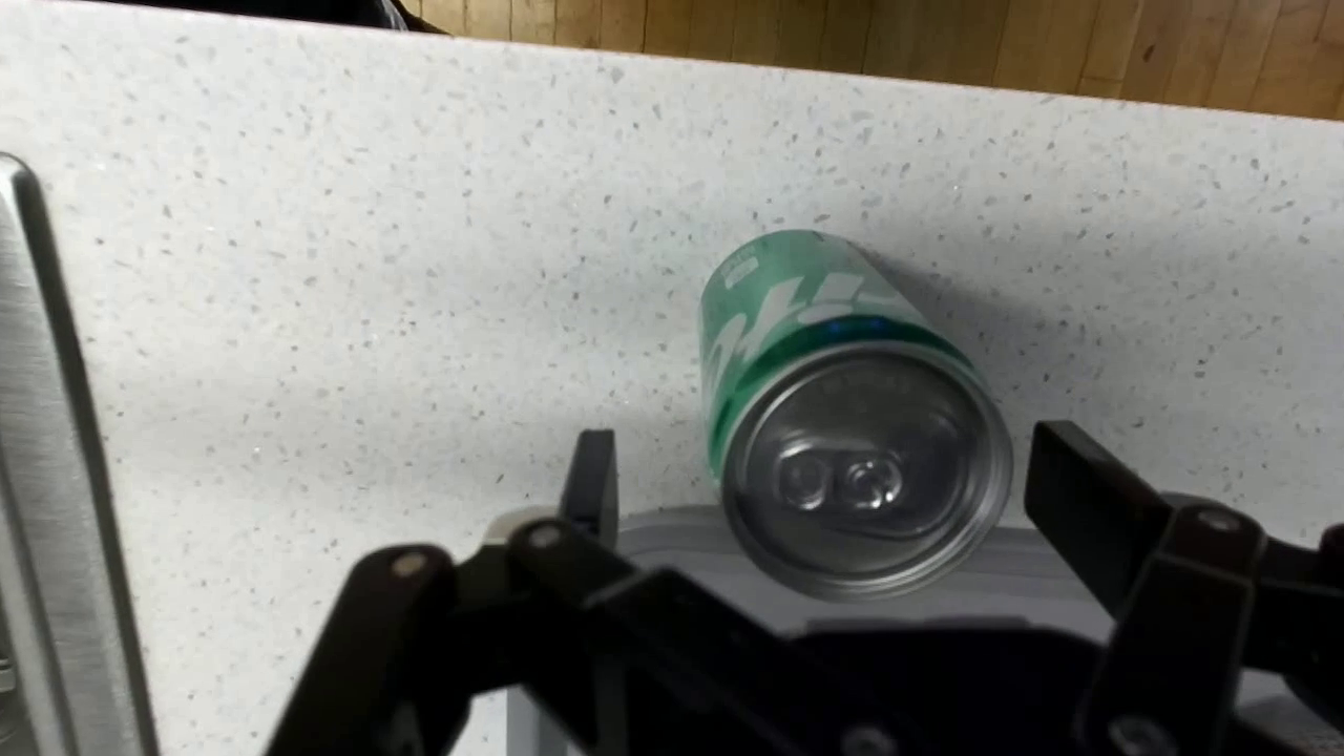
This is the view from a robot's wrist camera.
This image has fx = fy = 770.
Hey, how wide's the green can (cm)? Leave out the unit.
4.9

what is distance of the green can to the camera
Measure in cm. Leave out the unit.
13.9

